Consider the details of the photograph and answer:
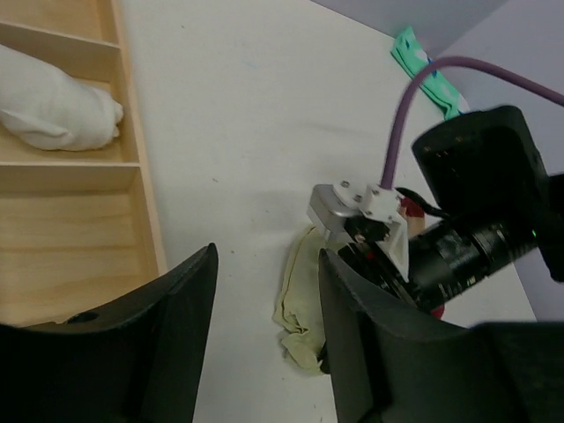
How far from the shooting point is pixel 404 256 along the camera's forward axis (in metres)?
0.23

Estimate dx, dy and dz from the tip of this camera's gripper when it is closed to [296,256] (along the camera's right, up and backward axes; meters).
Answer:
(0.023, -0.028, -0.217)

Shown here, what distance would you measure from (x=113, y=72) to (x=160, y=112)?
54 millimetres

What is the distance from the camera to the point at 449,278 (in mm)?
252

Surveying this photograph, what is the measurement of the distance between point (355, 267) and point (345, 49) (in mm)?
465

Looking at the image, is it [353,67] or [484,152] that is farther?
[353,67]

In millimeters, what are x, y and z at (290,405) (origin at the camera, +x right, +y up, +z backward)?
(9, -174, -310)

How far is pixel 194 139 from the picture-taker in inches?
13.84

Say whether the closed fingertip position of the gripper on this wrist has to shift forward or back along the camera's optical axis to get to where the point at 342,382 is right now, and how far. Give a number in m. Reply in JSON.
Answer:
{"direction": "back", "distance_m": 0.052}

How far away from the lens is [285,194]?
0.40 meters

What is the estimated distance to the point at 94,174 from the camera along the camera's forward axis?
0.816ft

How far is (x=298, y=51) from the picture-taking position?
0.51 metres

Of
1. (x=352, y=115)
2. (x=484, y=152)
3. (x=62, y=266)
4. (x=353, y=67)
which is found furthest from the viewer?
(x=353, y=67)

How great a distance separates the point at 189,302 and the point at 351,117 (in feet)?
1.55

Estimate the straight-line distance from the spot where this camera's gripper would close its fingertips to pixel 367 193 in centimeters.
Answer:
8.7

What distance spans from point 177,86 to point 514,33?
708mm

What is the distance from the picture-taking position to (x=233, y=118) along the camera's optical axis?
39.2cm

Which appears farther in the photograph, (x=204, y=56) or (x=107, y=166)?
(x=204, y=56)

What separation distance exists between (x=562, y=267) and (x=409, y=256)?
0.09 metres

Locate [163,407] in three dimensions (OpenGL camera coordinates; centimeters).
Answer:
(-3.0, -4.9, -8.7)

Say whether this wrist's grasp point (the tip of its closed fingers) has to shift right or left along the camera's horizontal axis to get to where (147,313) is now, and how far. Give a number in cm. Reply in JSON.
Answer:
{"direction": "left", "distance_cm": 2.4}

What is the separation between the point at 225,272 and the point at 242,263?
0.070ft

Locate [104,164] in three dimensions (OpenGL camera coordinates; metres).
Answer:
(-0.125, 0.035, -0.243)

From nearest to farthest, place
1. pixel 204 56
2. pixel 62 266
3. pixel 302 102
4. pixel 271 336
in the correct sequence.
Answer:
pixel 62 266, pixel 271 336, pixel 204 56, pixel 302 102

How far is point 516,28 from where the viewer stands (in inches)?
27.10

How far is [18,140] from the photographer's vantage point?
0.26 metres

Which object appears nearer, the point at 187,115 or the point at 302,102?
the point at 187,115
